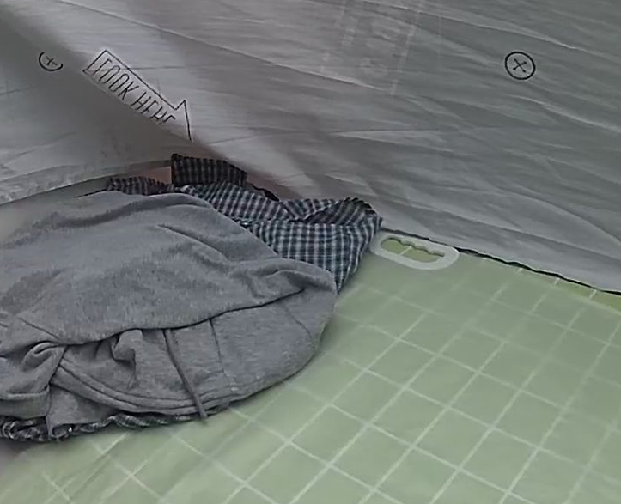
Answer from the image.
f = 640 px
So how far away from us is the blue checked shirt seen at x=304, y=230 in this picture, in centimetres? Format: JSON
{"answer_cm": 65.5}
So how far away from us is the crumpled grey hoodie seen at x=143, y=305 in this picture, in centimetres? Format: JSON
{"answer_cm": 51.3}
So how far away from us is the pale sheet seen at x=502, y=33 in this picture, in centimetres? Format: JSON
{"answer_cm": 56.7}
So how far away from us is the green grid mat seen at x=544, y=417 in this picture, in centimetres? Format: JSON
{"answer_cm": 43.8}
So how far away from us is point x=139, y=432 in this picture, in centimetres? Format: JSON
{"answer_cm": 48.0}
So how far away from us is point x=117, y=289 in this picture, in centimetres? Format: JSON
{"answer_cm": 51.6}
